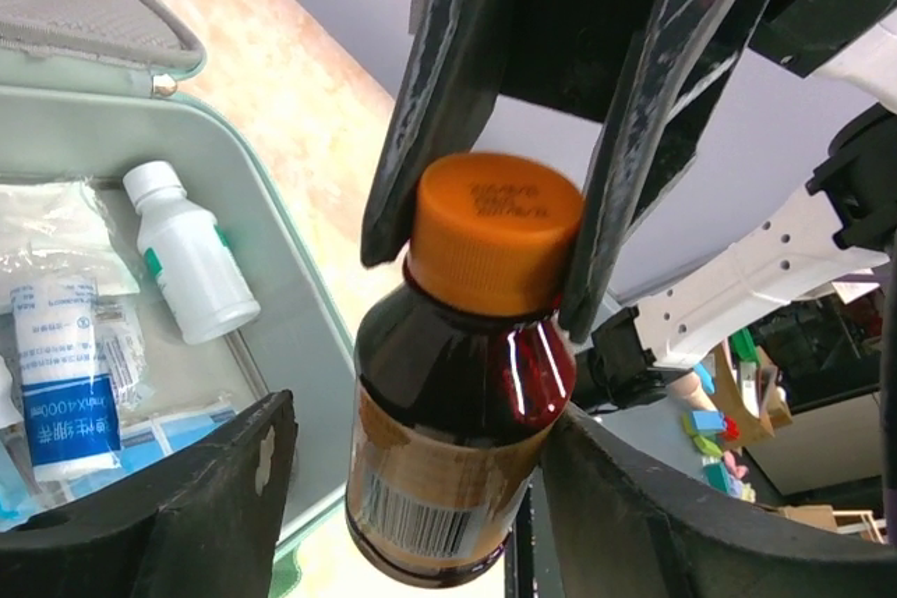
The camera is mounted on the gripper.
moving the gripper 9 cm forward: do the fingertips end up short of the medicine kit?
yes
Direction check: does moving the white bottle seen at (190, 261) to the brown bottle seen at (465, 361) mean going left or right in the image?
right
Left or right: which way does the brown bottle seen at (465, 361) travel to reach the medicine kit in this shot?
left
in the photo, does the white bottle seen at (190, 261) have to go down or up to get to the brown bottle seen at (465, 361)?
down
